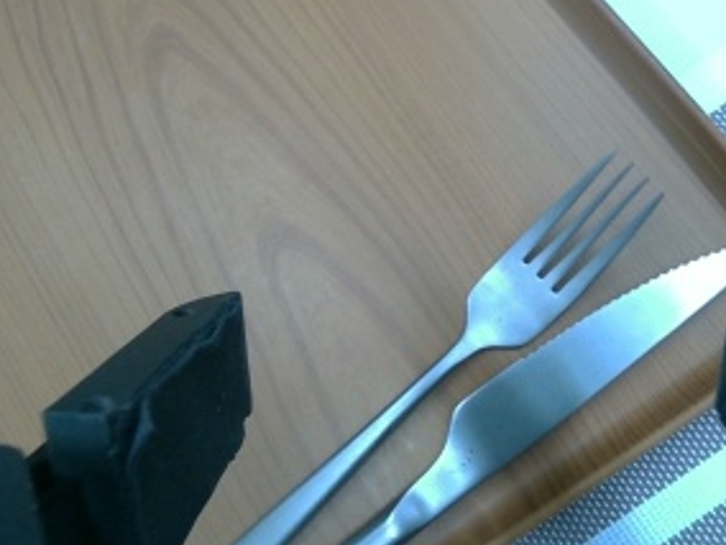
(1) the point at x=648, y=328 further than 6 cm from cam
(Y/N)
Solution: Y
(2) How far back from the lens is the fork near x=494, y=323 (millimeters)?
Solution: 157 mm
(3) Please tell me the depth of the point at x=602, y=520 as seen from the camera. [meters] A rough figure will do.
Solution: 0.15 m
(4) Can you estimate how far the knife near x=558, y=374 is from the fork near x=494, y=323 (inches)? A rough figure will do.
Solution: 1 in
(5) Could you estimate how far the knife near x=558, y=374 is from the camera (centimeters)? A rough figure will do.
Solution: 15 cm
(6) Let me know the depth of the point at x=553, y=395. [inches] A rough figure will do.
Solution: 6 in
